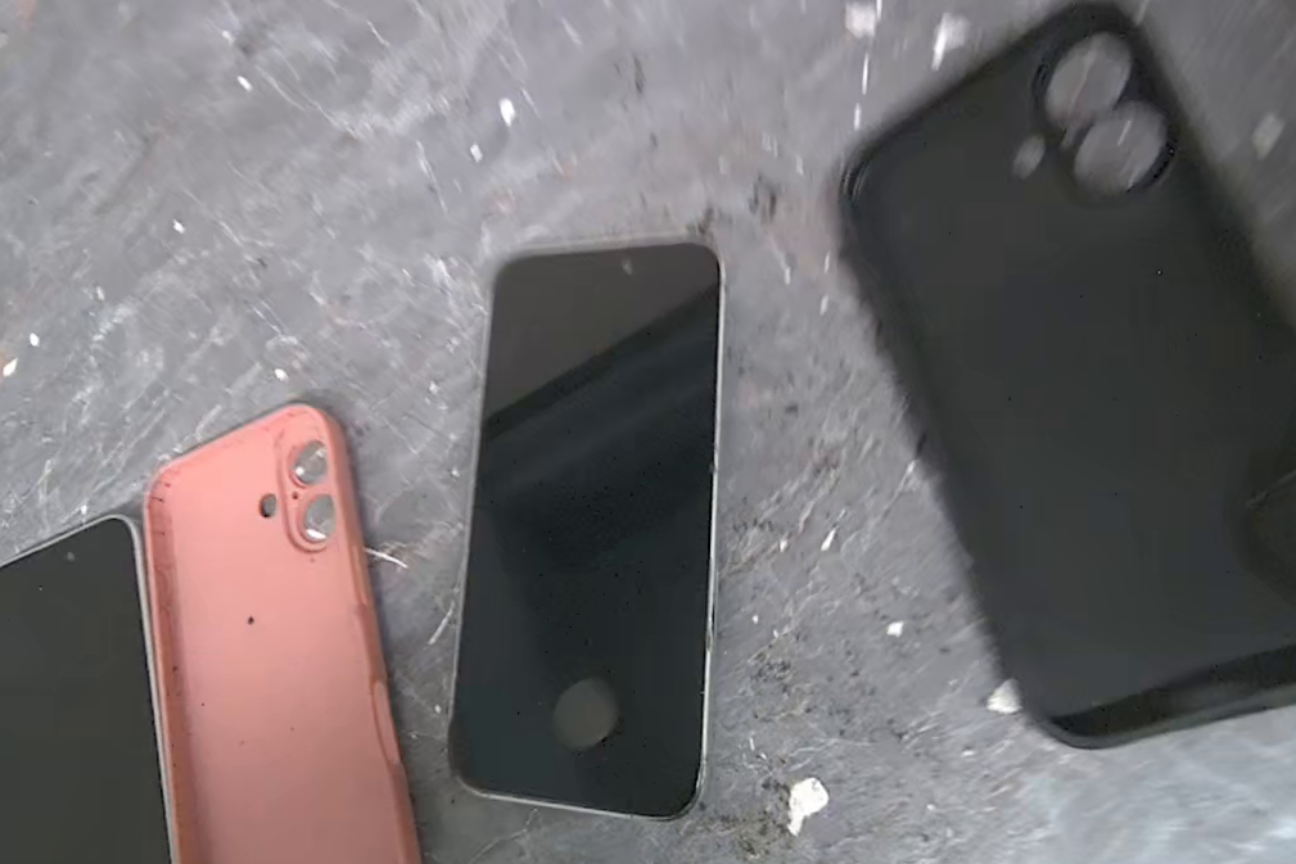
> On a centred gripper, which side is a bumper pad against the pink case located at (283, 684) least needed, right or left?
Right
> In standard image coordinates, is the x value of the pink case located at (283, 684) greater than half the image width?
No
